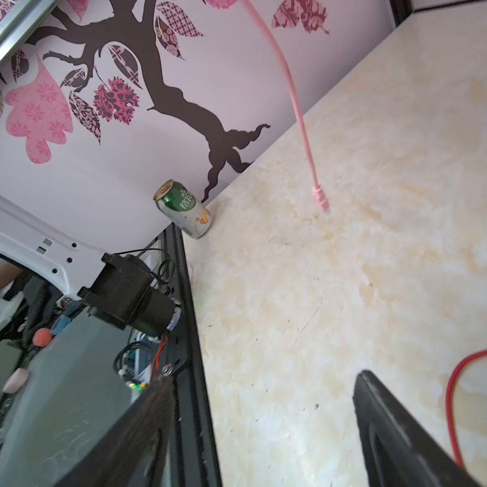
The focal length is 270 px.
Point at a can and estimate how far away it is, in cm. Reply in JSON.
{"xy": [177, 201], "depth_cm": 52.5}
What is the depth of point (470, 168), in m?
0.306
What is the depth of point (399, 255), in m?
0.296
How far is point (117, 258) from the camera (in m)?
0.361
